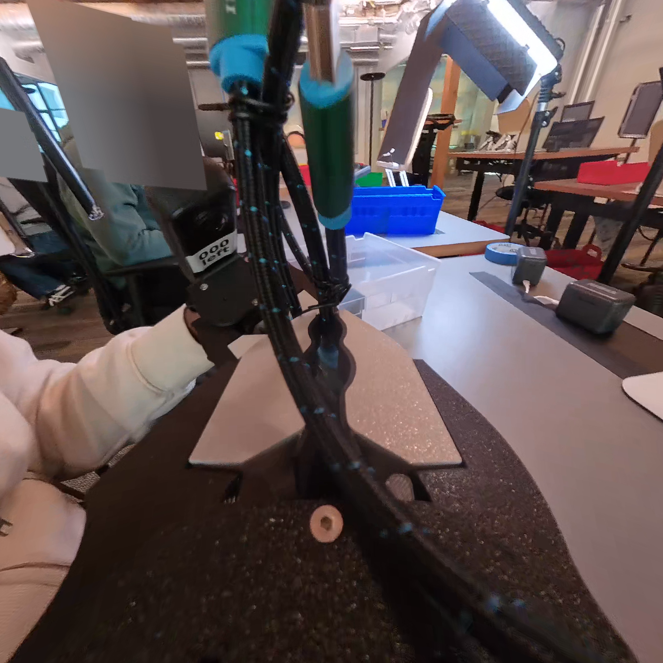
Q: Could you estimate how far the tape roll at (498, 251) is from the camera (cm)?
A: 67.1
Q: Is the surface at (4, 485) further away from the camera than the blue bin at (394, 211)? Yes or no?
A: No.
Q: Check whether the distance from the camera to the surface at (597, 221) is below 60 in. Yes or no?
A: No.
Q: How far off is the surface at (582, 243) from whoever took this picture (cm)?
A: 246.0
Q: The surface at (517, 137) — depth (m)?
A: 2.394
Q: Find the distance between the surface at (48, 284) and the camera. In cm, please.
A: 206.2
